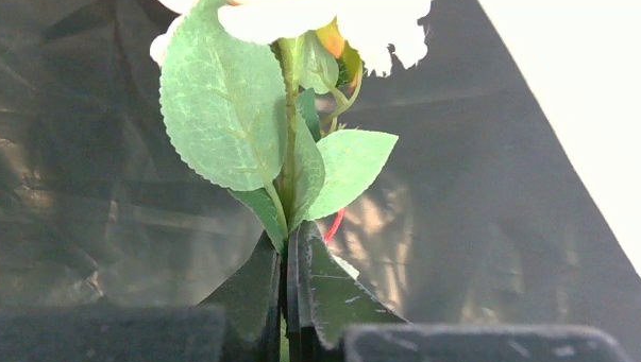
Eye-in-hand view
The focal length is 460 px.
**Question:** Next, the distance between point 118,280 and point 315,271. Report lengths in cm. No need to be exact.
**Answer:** 13 cm

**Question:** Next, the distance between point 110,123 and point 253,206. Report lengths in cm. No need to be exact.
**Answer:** 10 cm

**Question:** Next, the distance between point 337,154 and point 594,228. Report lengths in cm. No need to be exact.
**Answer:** 25 cm

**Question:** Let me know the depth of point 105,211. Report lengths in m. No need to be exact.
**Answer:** 0.19 m

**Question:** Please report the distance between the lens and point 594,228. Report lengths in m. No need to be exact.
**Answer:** 0.31 m

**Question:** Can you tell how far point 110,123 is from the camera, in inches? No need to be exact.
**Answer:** 7 in

